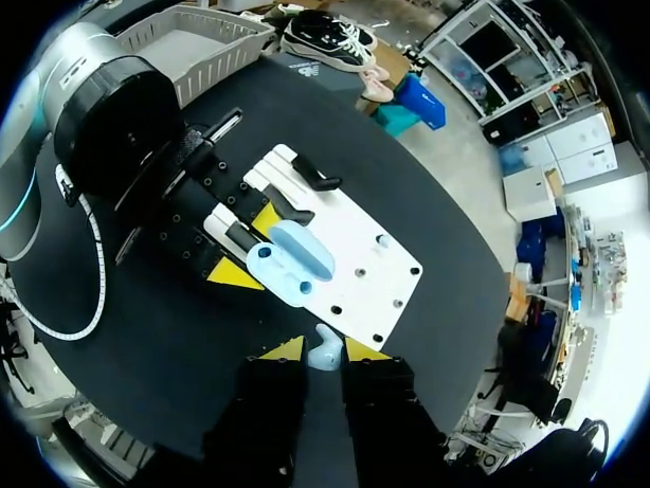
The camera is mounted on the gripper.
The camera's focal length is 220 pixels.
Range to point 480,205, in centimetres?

The camera sees point 480,205 at a depth of 170.1 centimetres.

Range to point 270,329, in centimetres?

The camera sees point 270,329 at a depth of 26.0 centimetres.

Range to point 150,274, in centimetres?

The camera sees point 150,274 at a depth of 21.7 centimetres.

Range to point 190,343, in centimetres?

The camera sees point 190,343 at a depth of 22.2 centimetres.

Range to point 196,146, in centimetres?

The camera sees point 196,146 at a depth of 11.2 centimetres.

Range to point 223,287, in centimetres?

The camera sees point 223,287 at a depth of 24.9 centimetres.

